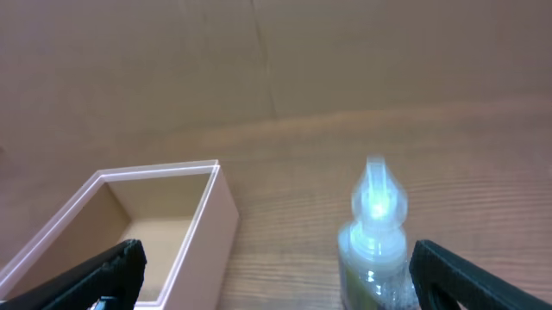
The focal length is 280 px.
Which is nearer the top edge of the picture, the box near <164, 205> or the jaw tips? The box near <164, 205> is nearer the top of the picture than the jaw tips.
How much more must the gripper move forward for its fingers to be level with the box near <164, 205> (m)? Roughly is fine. Around 0.29m to go.
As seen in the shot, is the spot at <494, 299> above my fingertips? No.
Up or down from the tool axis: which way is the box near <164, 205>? It's down in the gripper's frame.
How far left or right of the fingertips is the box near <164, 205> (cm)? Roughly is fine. It comes to 17cm to the left.
